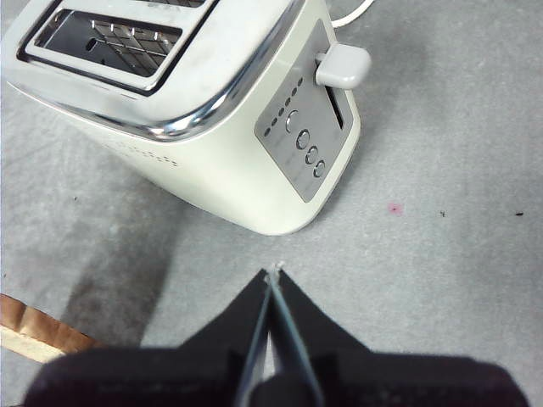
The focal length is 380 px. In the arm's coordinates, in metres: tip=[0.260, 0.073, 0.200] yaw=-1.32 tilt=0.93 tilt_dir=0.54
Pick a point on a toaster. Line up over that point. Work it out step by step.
Toaster: pixel (223, 97)
Spot straight below the gripper: (365, 352)
Gap right in the image ≈ -0.033 m
Gap up in the image ≈ 0.100 m
Image right, in the arm's axes = (cos(yaw), sin(yaw)) = (cos(-1.32), sin(-1.32)) = (0.248, -0.969)
Image up, in the arm's axes = (-sin(yaw), cos(yaw)) = (0.969, 0.248)
Move = gap right × image right + gap up × image up = -0.033 × (0.248, -0.969) + 0.100 × (0.969, 0.248) = (0.089, 0.057) m
Target = tip + move = (0.260, 0.073) + (0.089, 0.057) = (0.349, 0.130) m
Distance to move = √(0.089² + 0.057²) = 0.106 m
Lined up to begin with (within 0.02 m)? 0.106 ≥ 0.02, so no
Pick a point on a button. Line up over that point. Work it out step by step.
Button: pixel (302, 140)
Spot straight below the gripper: (365, 352)
Gap right in the image ≈ -0.012 m
Gap up in the image ≈ 0.120 m
Image right, in the arm's axes = (cos(yaw), sin(yaw)) = (cos(-1.32), sin(-1.32)) = (0.248, -0.969)
Image up, in the arm's axes = (-sin(yaw), cos(yaw)) = (0.969, 0.248)
Move = gap right × image right + gap up × image up = -0.012 × (0.248, -0.969) + 0.120 × (0.969, 0.248) = (0.113, 0.041) m
Target = tip + move = (0.260, 0.073) + (0.113, 0.041) = (0.373, 0.114) m
Distance to move = √(0.113² + 0.041²) = 0.120 m
Lined up to begin with (within 0.02 m)? 0.120 ≥ 0.02, so no
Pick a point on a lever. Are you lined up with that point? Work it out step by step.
Lever: pixel (344, 68)
Spot straight below the gripper: (365, 352)
Gap right in the image ≈ 0.025 m, ignoring height (the point only appears left of the landing spot because of the viewpoint)
Gap up in the image ≈ 0.138 m
Image right, in the arm's axes = (cos(yaw), sin(yaw)) = (cos(-1.32), sin(-1.32)) = (0.248, -0.969)
Image up, in the arm's axes = (-sin(yaw), cos(yaw)) = (0.969, 0.248)
Move = gap right × image right + gap up × image up = 0.025 × (0.248, -0.969) + 0.138 × (0.969, 0.248) = (0.140, 0.010) m
Target = tip + move = (0.260, 0.073) + (0.140, 0.010) = (0.400, 0.083) m
Distance to move = √(0.140² + 0.010²) = 0.140 m
Lined up (within 0.02 m)? 0.140 ≥ 0.02, so no
